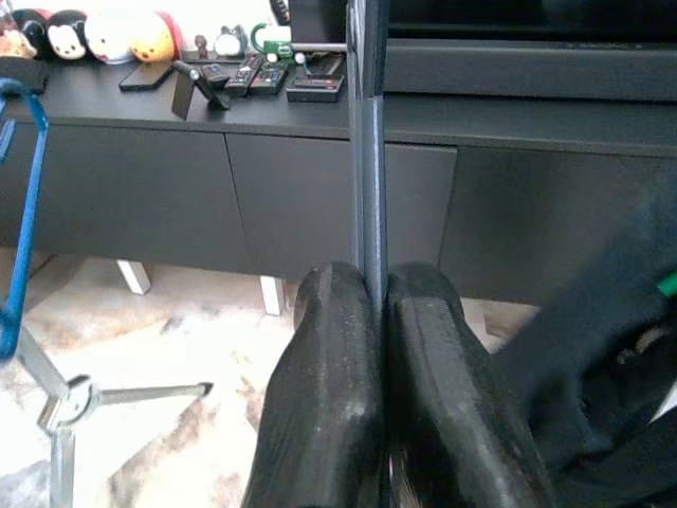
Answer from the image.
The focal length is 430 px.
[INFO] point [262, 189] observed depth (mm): 740
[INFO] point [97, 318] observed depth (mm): 1076
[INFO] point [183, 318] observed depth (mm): 1063
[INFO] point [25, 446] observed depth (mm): 834
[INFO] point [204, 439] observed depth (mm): 831
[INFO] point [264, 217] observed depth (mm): 778
